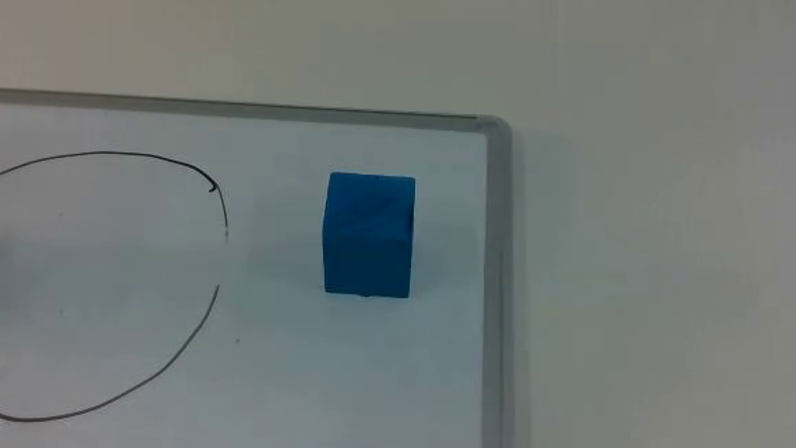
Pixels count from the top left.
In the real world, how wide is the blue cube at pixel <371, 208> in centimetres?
4.7 centimeters
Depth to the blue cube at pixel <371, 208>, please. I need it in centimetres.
45.5 centimeters
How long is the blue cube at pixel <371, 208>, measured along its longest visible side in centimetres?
6.8 centimeters
